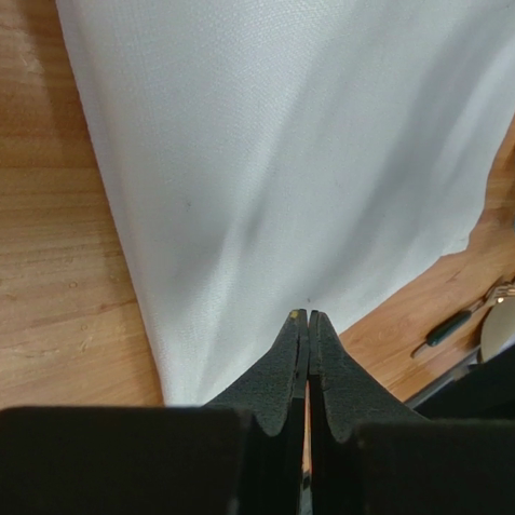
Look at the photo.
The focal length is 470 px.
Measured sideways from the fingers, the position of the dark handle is 5.1 inches right.
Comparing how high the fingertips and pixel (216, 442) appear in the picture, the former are higher.
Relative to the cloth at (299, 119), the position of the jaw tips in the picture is lower.
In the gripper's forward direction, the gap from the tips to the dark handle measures 6.5 inches.
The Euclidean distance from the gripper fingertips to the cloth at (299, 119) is 2.8 inches.
